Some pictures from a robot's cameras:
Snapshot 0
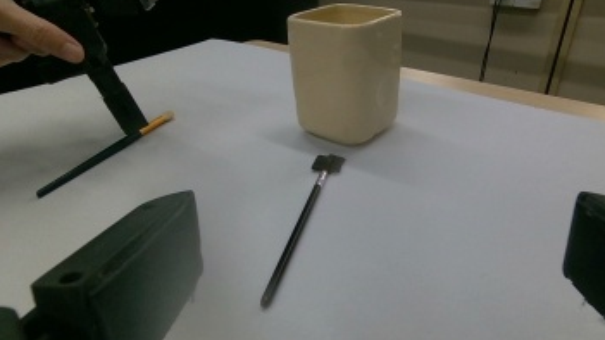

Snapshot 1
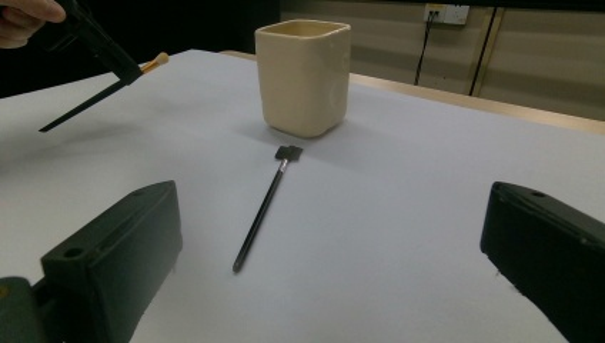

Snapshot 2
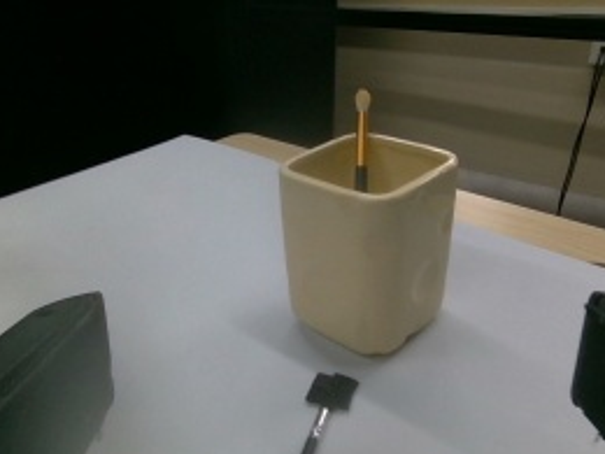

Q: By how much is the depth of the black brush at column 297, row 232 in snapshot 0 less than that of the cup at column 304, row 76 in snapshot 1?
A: 4.9 centimeters.
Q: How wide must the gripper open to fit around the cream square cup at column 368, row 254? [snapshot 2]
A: 9.6 centimeters.
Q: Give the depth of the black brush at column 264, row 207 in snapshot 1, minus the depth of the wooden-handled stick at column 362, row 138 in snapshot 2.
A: -6.5 centimeters.
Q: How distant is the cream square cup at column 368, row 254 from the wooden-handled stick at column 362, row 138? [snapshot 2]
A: 9.4 centimeters.
